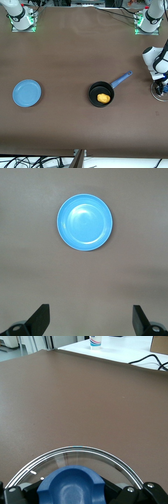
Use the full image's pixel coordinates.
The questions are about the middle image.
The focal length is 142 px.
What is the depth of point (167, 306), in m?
0.58
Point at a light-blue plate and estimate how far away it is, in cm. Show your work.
Position in the image: (85, 222)
Opposite edges: (84, 194), (84, 250)
Span in pixels = 250 − 194 = 56 px
Physical span ≈ 20.0 cm
Distance from the camera = focal length × physical span / span in pixels = 142 × 20.0 / 56 = 50.7 cm
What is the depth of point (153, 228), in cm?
52.5
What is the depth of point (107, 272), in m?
0.56
